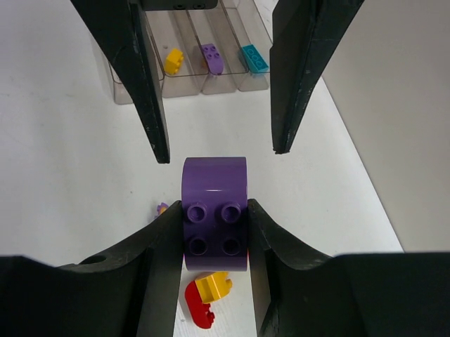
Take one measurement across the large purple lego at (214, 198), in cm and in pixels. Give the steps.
Actual size ~ 5.9 cm
Opposite edges: (214, 158), (214, 270)
Apparent size = 270 - 158 = 112 px
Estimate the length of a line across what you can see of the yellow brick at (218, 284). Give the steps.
Actual size ~ 4.5 cm
Opposite edges: (199, 292), (230, 281)
Apparent size = sqrt((230 - 199)**2 + (292 - 281)**2) = 33 px
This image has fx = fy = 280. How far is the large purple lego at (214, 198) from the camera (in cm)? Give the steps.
Distance = focal length * actual size / apparent size = 280 * 5.9 / 112 = 14.8 cm
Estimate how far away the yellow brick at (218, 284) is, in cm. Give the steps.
Distance = focal length * actual size / apparent size = 280 * 4.5 / 33 = 38.2 cm
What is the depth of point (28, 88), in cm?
41.9
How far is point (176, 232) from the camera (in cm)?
11.7
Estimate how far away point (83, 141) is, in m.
0.419
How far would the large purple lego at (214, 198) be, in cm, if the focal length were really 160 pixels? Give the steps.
Distance = focal length * actual size / apparent size = 160 * 5.9 / 112 = 8.4 cm
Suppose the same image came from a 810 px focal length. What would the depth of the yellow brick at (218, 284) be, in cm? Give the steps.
Distance = focal length * actual size / apparent size = 810 * 4.5 / 33 = 110.5 cm
